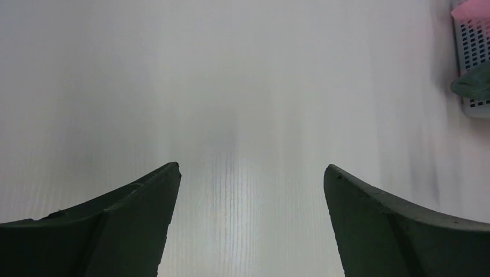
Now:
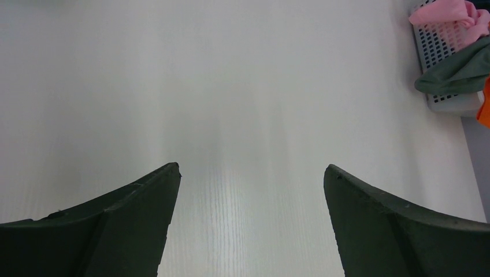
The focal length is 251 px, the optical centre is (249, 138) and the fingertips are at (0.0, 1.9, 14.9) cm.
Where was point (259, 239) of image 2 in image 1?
[273, 243]
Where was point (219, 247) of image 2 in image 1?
[231, 249]
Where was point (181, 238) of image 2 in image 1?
[192, 237]
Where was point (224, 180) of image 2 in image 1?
[239, 178]
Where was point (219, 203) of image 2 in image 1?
[234, 203]
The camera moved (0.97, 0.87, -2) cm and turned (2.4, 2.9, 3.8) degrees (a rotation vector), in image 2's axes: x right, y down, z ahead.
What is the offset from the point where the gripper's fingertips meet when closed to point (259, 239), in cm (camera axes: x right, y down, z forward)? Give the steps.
Same point in image 1: (273, 243)
Lens distortion: small
Corrected for the turn = (273, 243) rotated by (-2.4, -2.9, -3.8) degrees = (268, 254)
Shift in y = 254 - 239 = 15 px
Pixels from centre = 254 - 138 = 116 px
Depth = (focal length * move down - pixels from centre * move ahead) / shift = (251 * 0.87 - 116 * (-2)) / 15 = (218.37 - (-232)) / 15 = 450.37 / 15 = 30.0 cm
Right of the camera ≈ 1.3 cm
Down from the camera ≈ 12.2 cm
From the fingertips = (right, down, depth) - fingertips = (1.3, 12.2, 30.0) - (0.0, 1.9, 14.9) = (1.3, 10.3, 15.1) cm
Is that point where the fingertips would close? no
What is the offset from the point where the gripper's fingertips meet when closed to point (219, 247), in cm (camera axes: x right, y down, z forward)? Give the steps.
Same point in image 1: (231, 249)
Lens distortion: small
Corrected for the turn = (231, 249) rotated by (-2.4, -2.9, -3.8) degrees = (226, 264)
Shift in y = 264 - 247 = 17 px
Pixels from centre = 264 - 138 = 126 px
Depth = (focal length * move down - pixels from centre * move ahead) / shift = (251 * 0.87 - 126 * (-2)) / 17 = (218.37 - (-252)) / 17 = 470.37 / 17 = 27.7 cm
Right of the camera = (x - centre x) * depth / focal length = (219 - 249) * 27.7 / 251 = -3.3 cm
Down from the camera = (y - centre y) * depth / focal length = (247 - 138) * 27.7 / 251 = 12.0 cm
From the fingertips = (right, down, depth) - fingertips = (-3.3, 12.0, 27.7) - (0.0, 1.9, 14.9) = (-3.3, 10.1, 12.8) cm
Is that point where the fingertips would close? no
